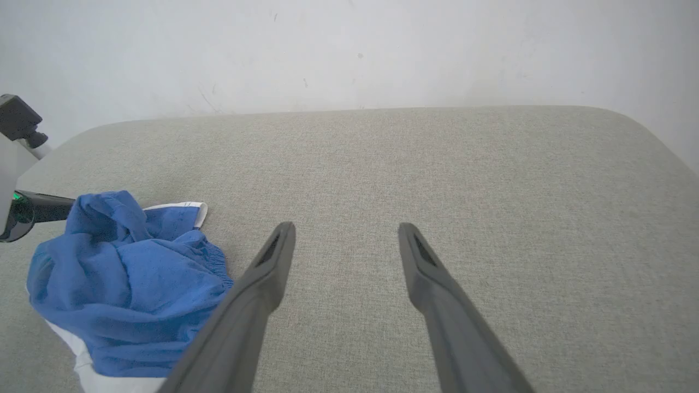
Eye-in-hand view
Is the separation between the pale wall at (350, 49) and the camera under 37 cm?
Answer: No
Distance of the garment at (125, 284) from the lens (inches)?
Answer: 7.4 in
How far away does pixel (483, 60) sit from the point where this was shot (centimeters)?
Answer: 50.5 cm
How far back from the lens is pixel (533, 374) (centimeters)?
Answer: 17.7 cm
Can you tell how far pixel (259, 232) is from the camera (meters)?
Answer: 0.276 m
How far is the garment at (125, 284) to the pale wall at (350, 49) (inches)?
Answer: 20.3 in
